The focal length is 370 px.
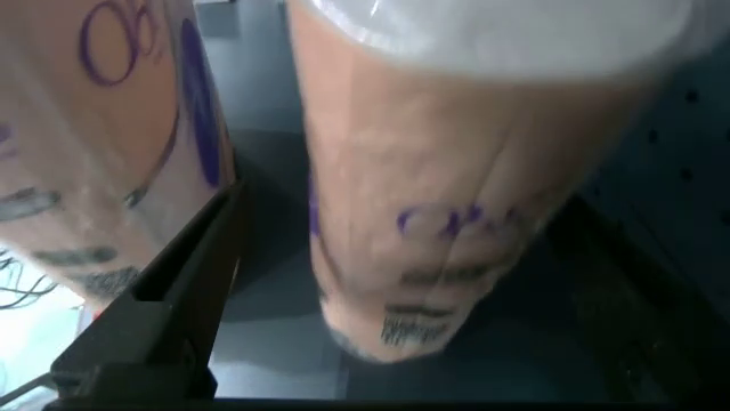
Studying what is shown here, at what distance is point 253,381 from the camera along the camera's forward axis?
0.190 meters

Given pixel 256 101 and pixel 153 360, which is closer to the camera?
pixel 153 360

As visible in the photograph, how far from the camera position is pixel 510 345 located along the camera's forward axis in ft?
0.650

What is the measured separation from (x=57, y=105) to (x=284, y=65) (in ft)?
0.920

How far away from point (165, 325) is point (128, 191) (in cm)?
7.3

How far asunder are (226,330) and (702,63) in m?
0.264

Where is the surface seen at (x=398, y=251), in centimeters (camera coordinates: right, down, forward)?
(1.0, 1.3, 10.6)

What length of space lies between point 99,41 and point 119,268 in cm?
9.9

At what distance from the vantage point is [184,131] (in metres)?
0.149

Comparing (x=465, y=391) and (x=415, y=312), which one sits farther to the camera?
(x=465, y=391)

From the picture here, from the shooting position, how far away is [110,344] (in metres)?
0.074

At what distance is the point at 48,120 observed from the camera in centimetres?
9.9

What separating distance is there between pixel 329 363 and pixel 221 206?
11.6cm

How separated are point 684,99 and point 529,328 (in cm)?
13.4

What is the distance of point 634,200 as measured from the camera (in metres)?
0.207

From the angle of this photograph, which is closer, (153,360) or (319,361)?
(153,360)

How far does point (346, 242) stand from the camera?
0.115 meters

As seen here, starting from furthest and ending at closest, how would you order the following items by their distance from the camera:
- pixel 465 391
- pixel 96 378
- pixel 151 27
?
pixel 465 391 → pixel 151 27 → pixel 96 378

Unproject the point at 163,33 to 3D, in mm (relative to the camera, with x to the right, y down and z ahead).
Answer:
(-66, -57, 125)

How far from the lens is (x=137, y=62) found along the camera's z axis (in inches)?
4.48

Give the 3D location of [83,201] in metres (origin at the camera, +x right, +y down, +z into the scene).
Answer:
(-0.092, -0.001, 0.124)

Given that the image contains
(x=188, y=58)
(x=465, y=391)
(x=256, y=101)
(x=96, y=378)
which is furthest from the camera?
(x=256, y=101)

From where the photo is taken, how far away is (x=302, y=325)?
206mm
